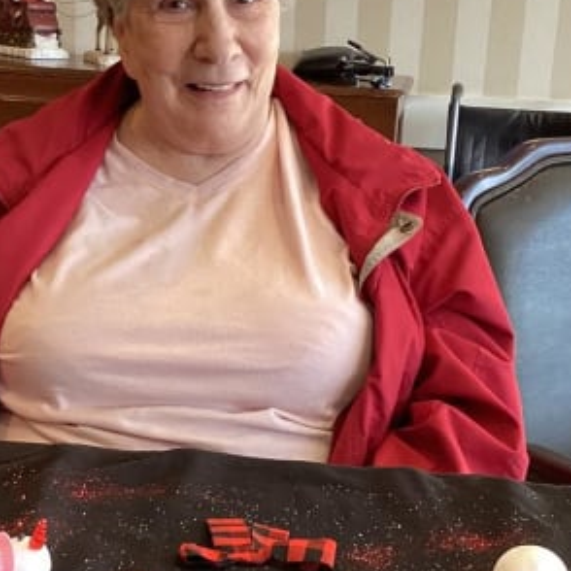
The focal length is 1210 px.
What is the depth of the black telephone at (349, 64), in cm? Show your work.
Opposite edges: (293, 64), (394, 71)
True span across the view ≈ 26.2 cm
Span in pixels = √((394 - 293)² + (71 - 64)²) = 101 px
Depth = focal length · true span / span in pixels = 1210 · 26.2 / 101 = 313.9 cm
